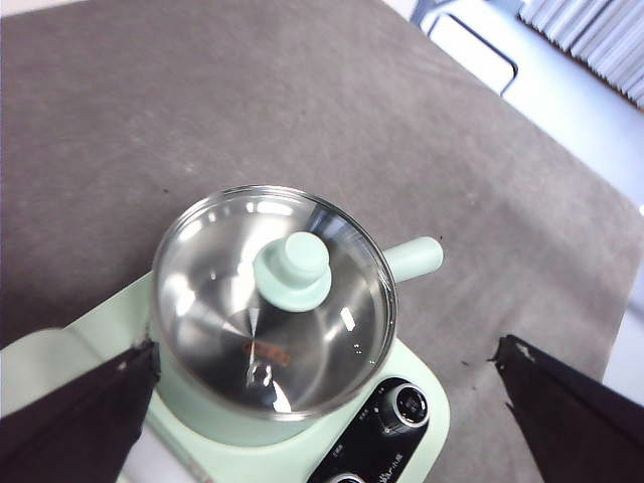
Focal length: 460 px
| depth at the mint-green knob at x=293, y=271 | 257 mm |
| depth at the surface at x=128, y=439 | 108 mm |
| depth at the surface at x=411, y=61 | 774 mm |
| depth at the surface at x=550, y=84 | 2719 mm |
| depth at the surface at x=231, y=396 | 244 mm |
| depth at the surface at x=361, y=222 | 541 mm |
